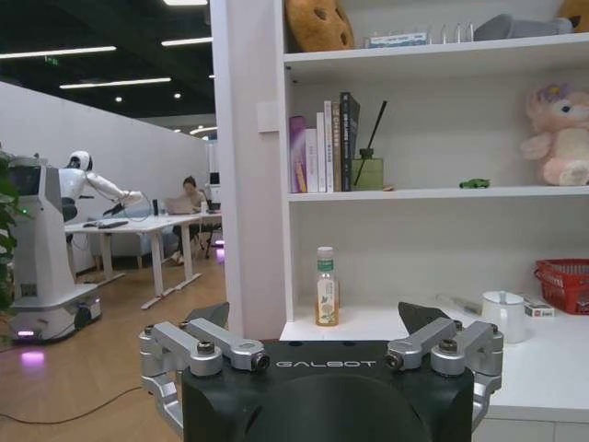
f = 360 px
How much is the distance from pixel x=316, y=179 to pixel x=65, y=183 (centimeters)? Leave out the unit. 263.4
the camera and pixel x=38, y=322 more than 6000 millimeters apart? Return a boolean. false
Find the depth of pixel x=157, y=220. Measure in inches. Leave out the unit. 150.2
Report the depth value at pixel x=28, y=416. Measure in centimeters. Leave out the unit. 176.2
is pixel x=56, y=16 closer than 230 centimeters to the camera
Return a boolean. false
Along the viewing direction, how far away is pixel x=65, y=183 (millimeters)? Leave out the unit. 2815
